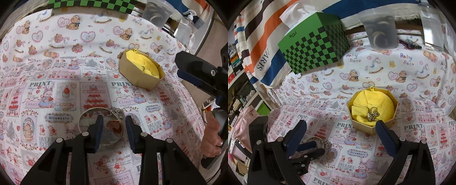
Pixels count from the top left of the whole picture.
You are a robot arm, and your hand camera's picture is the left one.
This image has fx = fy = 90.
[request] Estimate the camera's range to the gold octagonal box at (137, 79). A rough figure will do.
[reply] Roughly 18 centimeters.
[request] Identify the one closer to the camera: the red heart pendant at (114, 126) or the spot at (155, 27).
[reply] The red heart pendant at (114, 126).
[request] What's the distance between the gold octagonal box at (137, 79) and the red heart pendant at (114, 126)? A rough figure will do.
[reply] Roughly 11 centimeters.
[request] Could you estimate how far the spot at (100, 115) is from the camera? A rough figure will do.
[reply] Roughly 12 centimeters.
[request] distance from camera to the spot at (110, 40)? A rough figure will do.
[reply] Roughly 19 centimeters.
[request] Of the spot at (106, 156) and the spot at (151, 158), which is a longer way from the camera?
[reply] The spot at (106, 156).
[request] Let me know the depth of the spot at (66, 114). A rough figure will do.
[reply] Roughly 11 centimeters.
